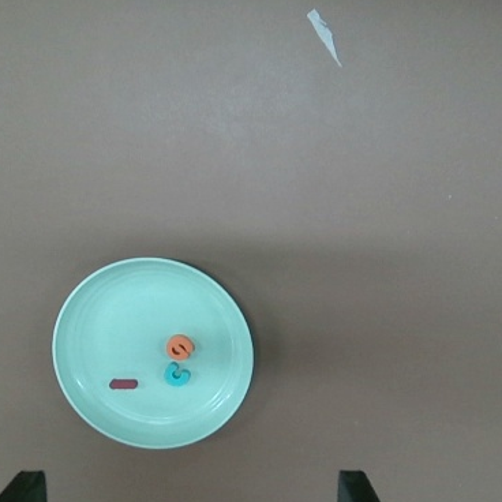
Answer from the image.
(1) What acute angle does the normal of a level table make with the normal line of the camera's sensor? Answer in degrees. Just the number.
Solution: 9
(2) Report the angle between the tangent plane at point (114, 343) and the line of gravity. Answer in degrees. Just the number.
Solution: 89
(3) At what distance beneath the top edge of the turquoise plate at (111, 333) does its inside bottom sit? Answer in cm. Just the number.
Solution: 2.0
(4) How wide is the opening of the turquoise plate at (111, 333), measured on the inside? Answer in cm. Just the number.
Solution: 18.5
